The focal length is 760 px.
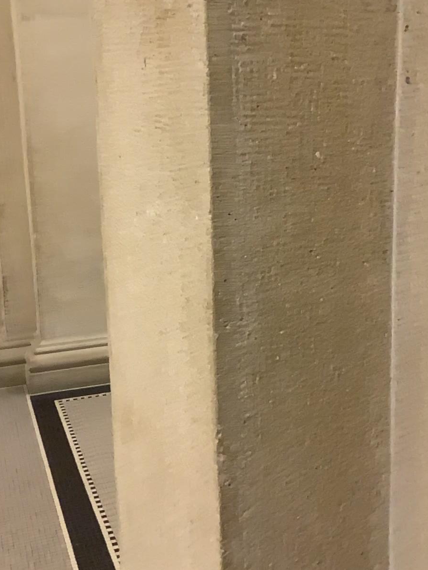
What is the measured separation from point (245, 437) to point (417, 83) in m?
0.36

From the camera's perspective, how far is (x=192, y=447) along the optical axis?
79 cm

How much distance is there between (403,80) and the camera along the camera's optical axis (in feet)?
2.24

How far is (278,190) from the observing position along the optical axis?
0.68m

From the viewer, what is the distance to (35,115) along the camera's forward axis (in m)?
4.10

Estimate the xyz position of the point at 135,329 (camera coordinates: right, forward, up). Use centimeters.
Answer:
(-10, 101, -6)

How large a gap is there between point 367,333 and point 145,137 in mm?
324

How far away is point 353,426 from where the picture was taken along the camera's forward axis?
766 millimetres

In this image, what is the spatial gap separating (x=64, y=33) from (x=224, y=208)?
144 inches

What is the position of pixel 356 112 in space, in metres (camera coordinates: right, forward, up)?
(0.13, 0.69, 0.16)

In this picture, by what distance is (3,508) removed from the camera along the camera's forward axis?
10.1 feet

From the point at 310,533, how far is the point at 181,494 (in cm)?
15

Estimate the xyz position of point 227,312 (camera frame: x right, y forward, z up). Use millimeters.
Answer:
(13, 691, -24)

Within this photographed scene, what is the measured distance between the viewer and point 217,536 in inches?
29.4

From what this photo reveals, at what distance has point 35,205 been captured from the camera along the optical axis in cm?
421

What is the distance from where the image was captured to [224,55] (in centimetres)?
64

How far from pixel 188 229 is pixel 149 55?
0.67 feet

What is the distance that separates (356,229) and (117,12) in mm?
431
